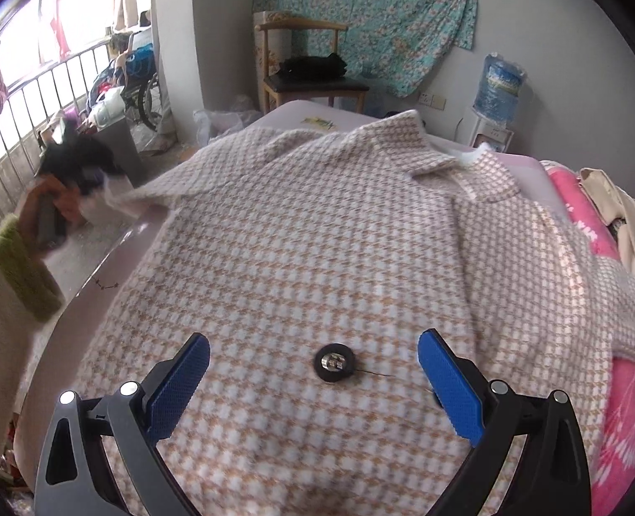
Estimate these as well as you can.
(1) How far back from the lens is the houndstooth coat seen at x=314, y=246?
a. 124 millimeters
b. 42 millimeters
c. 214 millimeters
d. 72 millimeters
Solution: c
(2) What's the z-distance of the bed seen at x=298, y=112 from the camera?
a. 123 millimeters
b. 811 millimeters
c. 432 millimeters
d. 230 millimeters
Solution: c
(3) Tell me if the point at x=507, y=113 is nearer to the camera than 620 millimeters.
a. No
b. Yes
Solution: a
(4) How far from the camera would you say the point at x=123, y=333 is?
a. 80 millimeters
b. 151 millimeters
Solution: b
